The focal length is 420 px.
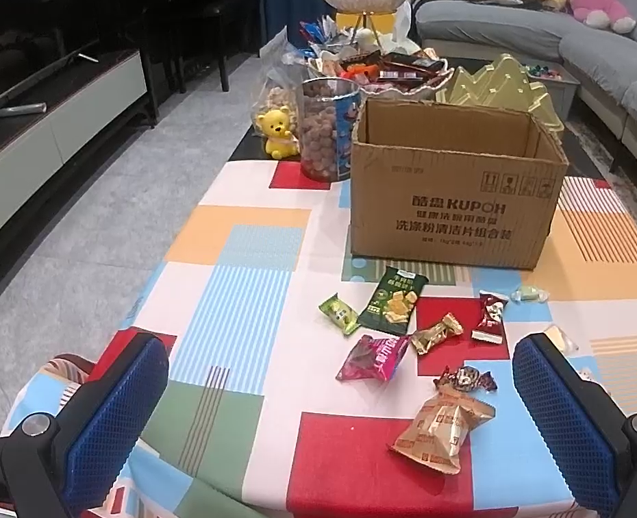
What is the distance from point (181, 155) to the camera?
1.607 meters

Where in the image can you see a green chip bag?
(392, 306)

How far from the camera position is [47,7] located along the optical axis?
126.5 centimetres

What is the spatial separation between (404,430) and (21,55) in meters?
1.784

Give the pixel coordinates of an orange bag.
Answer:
(442, 429)

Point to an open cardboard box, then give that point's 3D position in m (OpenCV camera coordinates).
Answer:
(455, 190), at (0.141, -0.069, 0.414)

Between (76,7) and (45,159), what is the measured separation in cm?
87.1

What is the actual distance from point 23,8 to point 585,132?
248.0 cm

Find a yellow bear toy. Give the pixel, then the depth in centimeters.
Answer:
(275, 135), 68.1 centimeters

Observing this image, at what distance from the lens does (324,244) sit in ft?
1.760

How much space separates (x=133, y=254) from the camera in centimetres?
116.2

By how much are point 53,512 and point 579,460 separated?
0.099 metres

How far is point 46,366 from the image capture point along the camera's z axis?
0.335 m

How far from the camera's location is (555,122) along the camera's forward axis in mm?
550

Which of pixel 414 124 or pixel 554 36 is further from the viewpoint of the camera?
pixel 554 36

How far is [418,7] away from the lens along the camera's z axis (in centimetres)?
195.6

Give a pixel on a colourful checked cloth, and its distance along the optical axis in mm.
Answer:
(236, 272), 505 mm

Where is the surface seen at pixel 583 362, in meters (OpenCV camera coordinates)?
(0.273, 0.115, 0.369)

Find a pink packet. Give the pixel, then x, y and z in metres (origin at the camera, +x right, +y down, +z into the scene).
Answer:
(373, 359), at (0.047, 0.088, 0.358)

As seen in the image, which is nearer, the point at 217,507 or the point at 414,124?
the point at 217,507

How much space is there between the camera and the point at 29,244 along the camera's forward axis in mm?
1216

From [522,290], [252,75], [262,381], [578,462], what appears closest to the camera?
[578,462]

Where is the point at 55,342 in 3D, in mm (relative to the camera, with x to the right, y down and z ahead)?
(-675, 229, 921)
